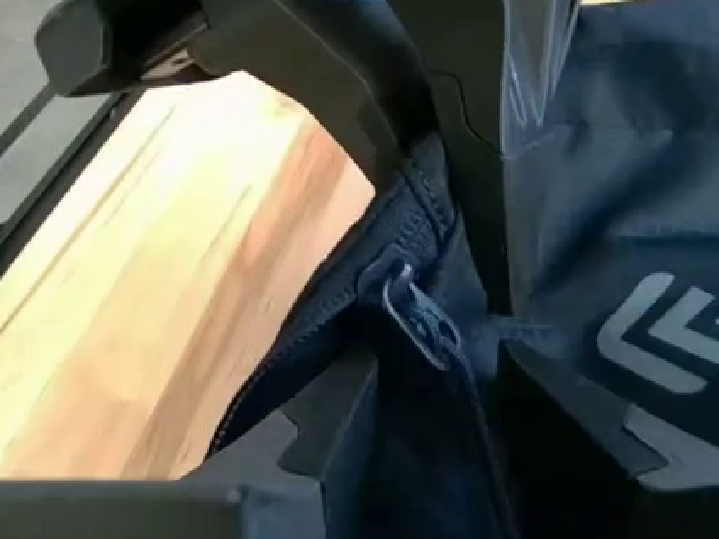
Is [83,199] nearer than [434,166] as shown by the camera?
No

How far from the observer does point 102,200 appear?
10.03 inches

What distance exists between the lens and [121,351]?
20.6 centimetres

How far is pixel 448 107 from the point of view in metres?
0.10

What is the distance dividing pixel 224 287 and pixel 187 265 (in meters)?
0.02

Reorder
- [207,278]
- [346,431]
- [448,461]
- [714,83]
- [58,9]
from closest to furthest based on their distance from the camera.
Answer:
[346,431] → [448,461] → [58,9] → [714,83] → [207,278]

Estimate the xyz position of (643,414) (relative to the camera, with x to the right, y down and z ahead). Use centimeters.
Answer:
(3.8, 1.9, 7.1)

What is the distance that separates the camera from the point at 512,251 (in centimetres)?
10.5

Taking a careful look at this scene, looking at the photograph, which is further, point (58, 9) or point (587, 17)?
point (587, 17)

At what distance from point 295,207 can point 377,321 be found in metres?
0.15

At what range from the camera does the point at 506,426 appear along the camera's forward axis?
0.318ft

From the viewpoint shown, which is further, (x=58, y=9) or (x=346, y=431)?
(x=58, y=9)

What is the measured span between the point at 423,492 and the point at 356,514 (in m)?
0.02

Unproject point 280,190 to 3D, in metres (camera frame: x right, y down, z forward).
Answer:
(-0.034, -0.034, 0.242)

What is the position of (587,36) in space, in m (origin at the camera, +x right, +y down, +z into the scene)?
(0.072, -0.074, 0.169)

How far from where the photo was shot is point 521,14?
0.10m

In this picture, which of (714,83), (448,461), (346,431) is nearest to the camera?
(346,431)

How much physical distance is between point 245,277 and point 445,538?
144 millimetres

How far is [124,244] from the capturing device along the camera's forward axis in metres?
0.24

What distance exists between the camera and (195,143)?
26.8cm

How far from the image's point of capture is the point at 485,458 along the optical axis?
0.298 ft

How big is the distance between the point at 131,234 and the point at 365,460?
0.622 feet

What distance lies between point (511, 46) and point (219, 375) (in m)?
0.14
